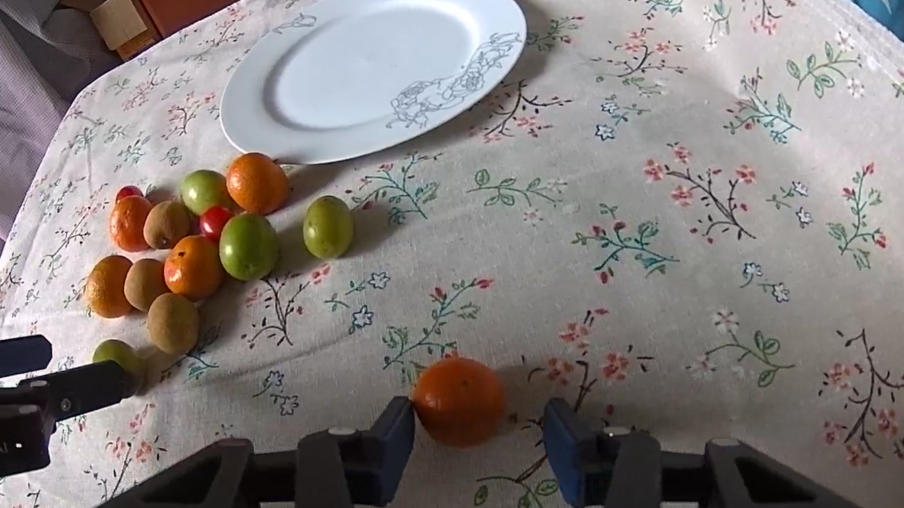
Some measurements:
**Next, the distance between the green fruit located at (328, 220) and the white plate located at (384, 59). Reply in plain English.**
As the crow flies, the green fruit located at (328, 220) to the white plate located at (384, 59) is 14.5 centimeters.

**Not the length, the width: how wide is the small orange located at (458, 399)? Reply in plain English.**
To grasp the small orange located at (458, 399), the gripper must open about 2.5 centimeters.

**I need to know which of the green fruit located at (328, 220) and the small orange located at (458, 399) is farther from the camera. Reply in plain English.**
As for the green fruit located at (328, 220) and the small orange located at (458, 399), the farther away is the green fruit.

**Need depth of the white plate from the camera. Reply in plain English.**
The range from the camera to the white plate is 29.3 centimeters.

